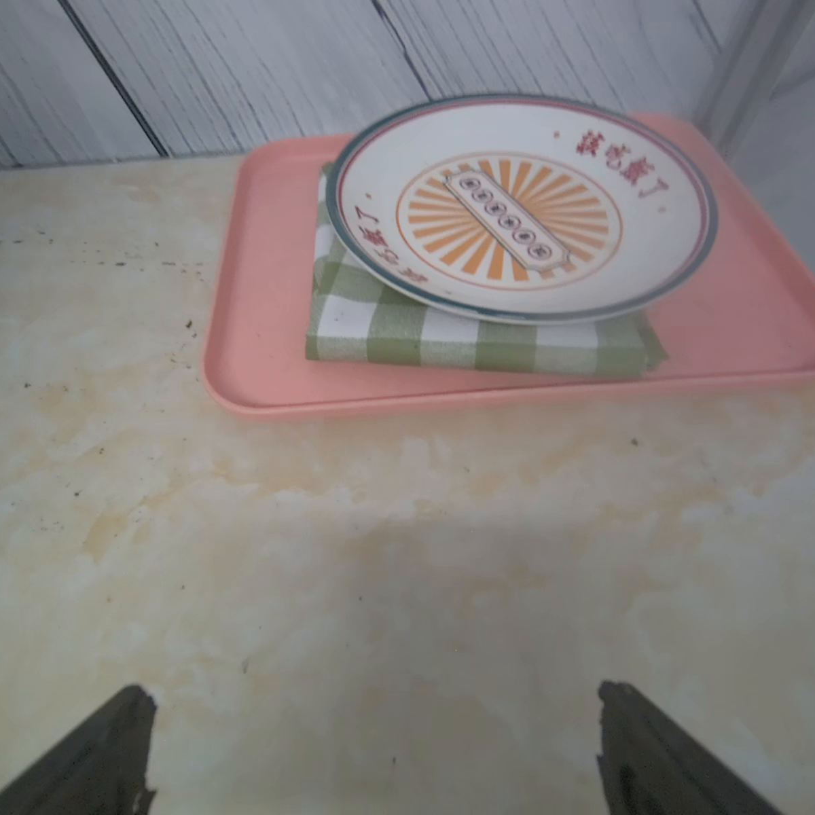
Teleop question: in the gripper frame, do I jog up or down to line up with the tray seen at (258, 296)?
up
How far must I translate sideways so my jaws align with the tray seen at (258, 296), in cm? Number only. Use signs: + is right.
-6.9
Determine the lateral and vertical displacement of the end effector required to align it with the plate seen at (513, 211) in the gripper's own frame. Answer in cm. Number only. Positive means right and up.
6.8, 7.5
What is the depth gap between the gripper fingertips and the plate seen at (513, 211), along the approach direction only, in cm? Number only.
20.3
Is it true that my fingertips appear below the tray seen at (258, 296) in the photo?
yes
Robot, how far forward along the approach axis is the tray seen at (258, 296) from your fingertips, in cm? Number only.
19.1
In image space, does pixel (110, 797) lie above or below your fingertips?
below
